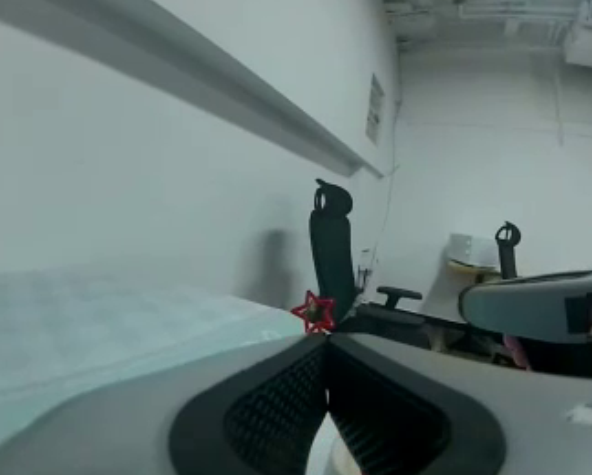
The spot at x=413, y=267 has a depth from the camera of 2.66 m.
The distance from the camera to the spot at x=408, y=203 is 2.66 m.
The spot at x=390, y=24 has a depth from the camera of 2.19 m.
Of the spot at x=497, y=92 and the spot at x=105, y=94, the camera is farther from the spot at x=497, y=92.
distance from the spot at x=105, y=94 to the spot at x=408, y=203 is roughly 2.64 m
